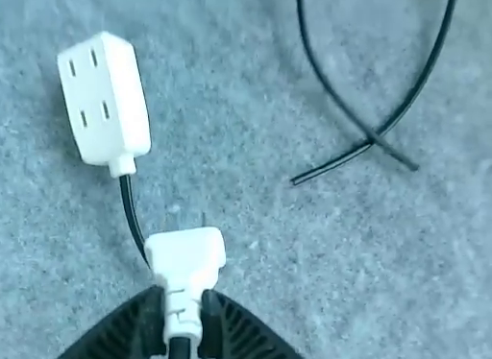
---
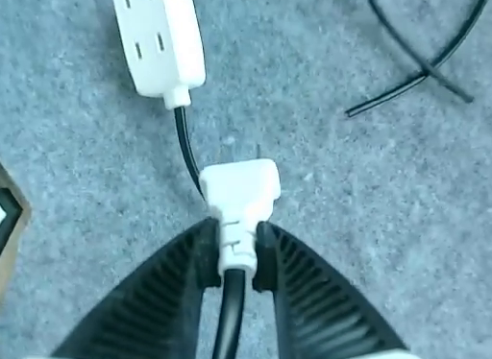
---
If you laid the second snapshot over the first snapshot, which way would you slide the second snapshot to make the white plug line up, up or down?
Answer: down
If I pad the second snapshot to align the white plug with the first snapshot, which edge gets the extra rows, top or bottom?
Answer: top
